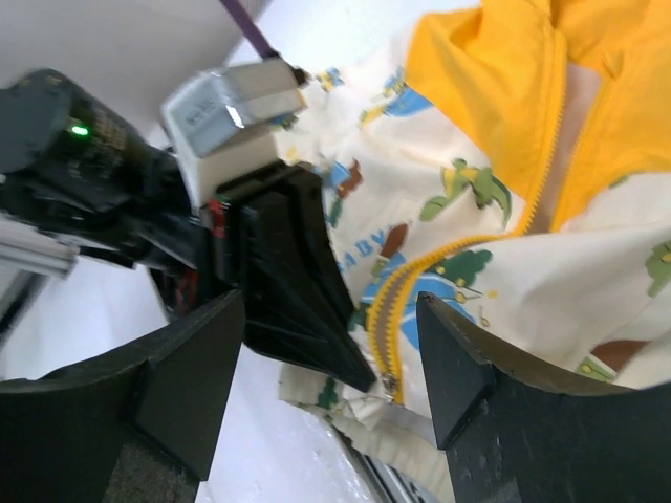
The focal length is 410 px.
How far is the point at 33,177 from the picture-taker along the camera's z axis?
0.194 meters

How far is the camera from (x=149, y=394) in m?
0.078

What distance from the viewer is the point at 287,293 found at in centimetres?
21.7

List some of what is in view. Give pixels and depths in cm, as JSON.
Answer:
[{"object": "small metal zipper slider", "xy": [390, 387], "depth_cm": 22.4}]

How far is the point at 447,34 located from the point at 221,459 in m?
0.414

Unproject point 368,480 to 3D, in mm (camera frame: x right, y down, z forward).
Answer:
(17, 166, 292)

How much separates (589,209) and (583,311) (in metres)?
0.068

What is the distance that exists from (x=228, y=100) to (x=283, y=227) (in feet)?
0.231

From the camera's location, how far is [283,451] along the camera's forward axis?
33.9 cm

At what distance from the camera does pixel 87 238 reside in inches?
10.81

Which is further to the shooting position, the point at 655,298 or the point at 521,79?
the point at 521,79

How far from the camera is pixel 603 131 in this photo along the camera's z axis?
0.258 meters

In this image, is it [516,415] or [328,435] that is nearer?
[516,415]

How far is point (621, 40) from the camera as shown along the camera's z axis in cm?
27.0

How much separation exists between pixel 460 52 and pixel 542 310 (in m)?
0.205

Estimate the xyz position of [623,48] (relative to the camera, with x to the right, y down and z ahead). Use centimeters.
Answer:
(18.3, -13.1, 26.7)

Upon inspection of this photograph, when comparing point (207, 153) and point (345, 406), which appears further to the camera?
point (345, 406)

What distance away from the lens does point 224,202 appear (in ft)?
0.637
